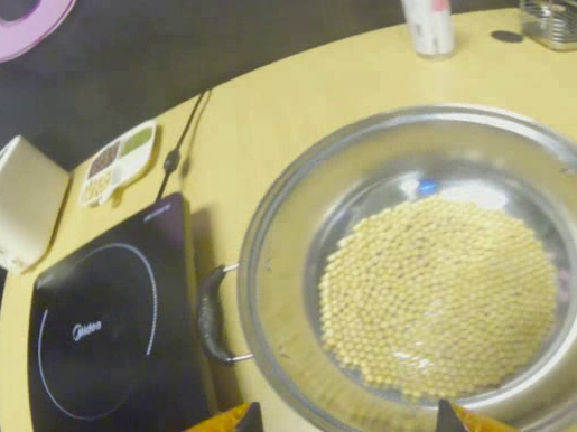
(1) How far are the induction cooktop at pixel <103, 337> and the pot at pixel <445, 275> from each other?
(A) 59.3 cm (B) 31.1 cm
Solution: B
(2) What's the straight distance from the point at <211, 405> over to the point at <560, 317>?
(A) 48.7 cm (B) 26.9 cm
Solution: B
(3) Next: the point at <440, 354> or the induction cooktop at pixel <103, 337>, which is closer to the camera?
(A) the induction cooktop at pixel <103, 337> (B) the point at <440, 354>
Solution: B
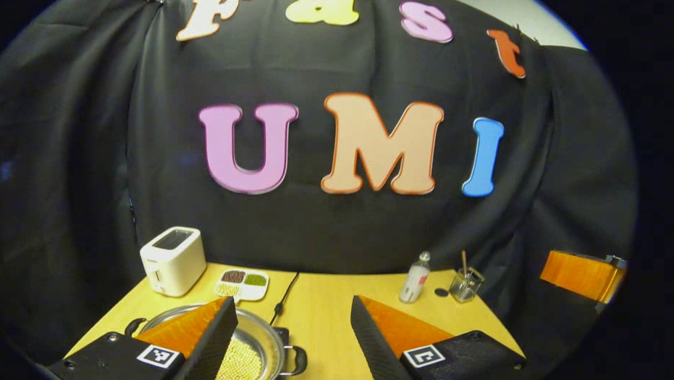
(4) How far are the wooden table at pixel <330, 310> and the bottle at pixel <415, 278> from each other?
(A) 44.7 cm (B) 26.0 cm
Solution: B
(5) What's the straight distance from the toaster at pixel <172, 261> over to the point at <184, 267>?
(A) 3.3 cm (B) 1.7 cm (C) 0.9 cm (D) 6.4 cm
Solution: D
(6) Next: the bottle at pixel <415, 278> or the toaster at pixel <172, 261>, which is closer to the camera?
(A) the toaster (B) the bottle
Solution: A
